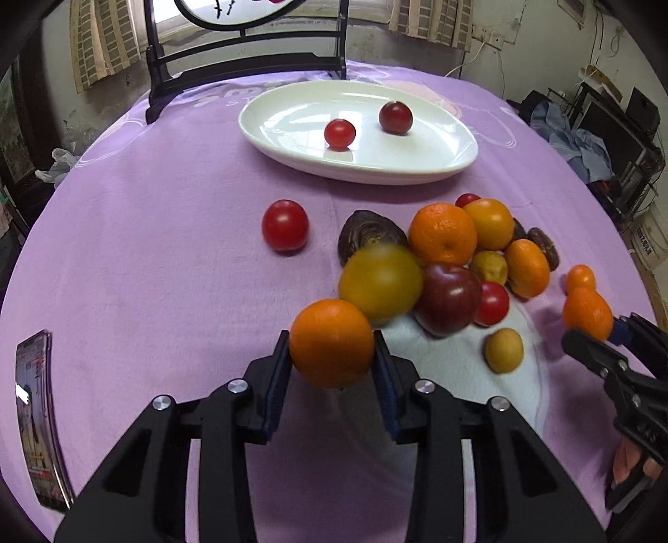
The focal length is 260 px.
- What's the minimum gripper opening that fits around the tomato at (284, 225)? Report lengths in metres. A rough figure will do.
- 0.03 metres
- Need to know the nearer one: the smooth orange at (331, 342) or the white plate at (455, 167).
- the smooth orange
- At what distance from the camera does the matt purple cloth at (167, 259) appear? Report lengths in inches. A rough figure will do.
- 6 inches
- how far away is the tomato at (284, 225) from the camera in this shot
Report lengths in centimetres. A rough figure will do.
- 15 centimetres
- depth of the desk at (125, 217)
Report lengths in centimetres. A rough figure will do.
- 18 centimetres
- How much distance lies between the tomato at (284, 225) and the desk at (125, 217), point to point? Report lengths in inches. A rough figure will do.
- 6 inches
